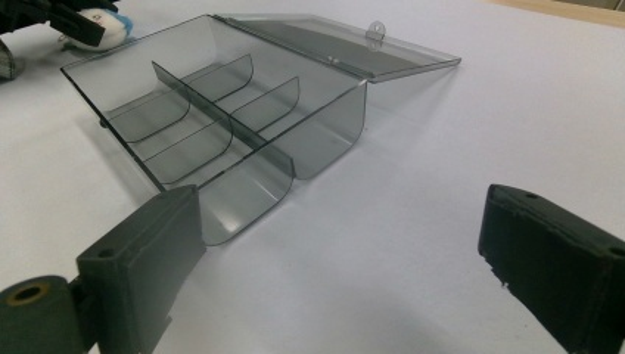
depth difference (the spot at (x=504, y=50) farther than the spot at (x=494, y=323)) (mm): 142
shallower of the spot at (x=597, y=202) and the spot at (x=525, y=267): spot at (x=525, y=267)
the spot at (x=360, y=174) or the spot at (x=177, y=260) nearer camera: spot at (x=177, y=260)
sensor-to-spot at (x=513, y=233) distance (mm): 79
